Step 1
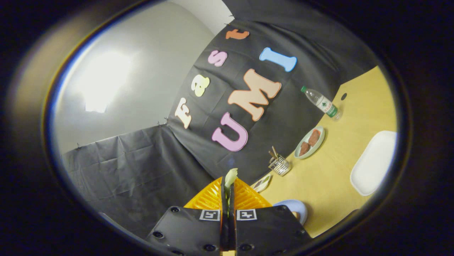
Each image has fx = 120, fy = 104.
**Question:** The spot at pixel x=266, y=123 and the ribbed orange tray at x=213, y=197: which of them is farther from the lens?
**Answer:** the spot at pixel x=266, y=123

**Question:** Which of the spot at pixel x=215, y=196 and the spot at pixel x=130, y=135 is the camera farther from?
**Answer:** the spot at pixel x=130, y=135

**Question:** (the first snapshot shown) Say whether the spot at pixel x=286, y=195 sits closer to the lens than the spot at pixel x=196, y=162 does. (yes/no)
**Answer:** yes

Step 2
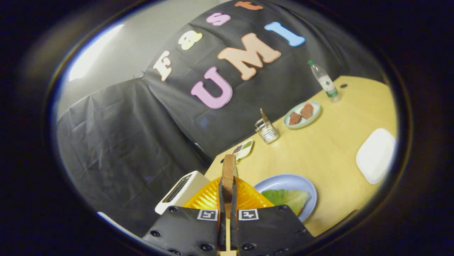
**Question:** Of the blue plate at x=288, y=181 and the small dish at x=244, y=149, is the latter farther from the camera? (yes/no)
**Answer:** yes

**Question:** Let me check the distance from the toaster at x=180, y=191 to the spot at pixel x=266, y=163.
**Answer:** 0.317 m

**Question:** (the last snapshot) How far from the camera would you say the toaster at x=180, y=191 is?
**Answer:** 0.240 m

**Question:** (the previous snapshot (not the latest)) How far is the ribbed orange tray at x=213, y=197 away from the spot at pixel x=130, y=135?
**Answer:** 1.490 m

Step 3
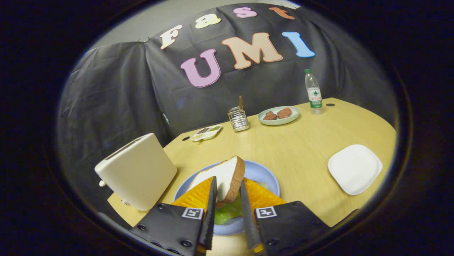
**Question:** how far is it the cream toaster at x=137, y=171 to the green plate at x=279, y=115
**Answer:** 0.576 m

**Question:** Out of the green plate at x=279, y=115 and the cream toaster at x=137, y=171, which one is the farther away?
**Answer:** the green plate

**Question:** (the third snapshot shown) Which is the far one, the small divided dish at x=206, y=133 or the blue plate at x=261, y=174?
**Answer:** the small divided dish

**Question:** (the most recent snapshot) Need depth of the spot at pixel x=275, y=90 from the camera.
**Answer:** 0.712 m

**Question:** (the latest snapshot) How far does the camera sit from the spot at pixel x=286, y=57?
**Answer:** 0.579 m

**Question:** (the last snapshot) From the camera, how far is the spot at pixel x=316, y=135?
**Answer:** 0.286 m

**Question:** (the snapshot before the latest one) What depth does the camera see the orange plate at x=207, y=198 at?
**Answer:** 0.088 m

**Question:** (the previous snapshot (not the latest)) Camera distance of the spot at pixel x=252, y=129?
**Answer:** 0.880 m

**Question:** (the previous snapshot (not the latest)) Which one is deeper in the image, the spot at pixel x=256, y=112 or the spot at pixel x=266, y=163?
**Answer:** the spot at pixel x=256, y=112

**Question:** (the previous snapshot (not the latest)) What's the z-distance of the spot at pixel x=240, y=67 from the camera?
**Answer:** 0.692 m

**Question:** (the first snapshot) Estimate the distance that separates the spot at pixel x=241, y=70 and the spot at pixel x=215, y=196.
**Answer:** 1.019 m

